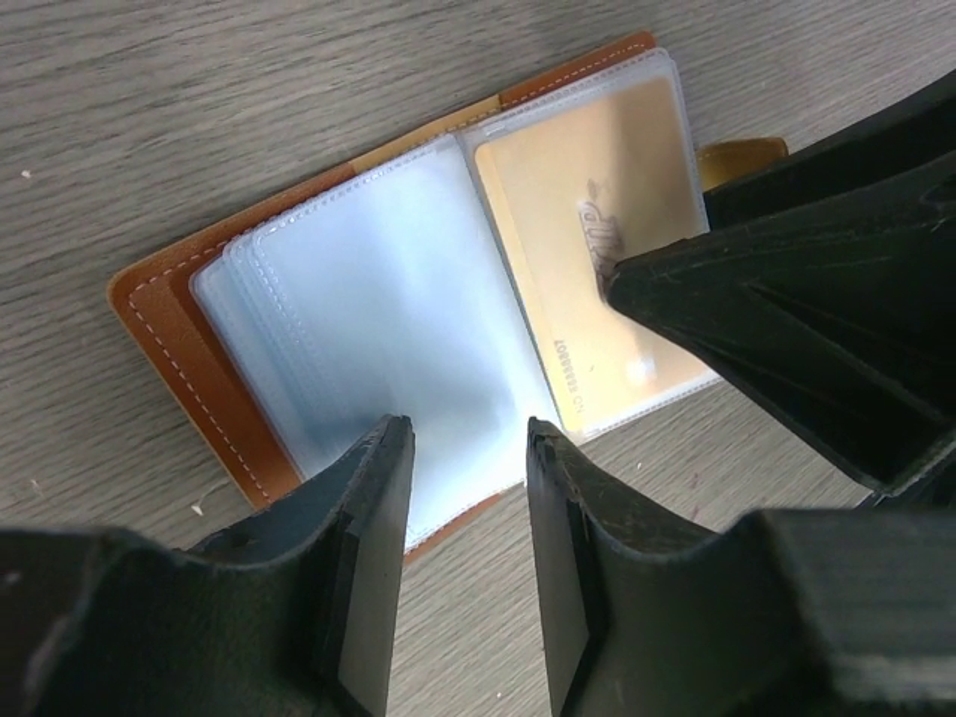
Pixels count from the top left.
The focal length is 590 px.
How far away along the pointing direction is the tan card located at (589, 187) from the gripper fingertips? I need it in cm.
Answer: 5.4 cm.
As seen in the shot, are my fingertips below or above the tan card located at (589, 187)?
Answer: Below.
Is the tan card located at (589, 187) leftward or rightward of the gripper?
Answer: Right.
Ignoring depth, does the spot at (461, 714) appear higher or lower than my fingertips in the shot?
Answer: Lower.
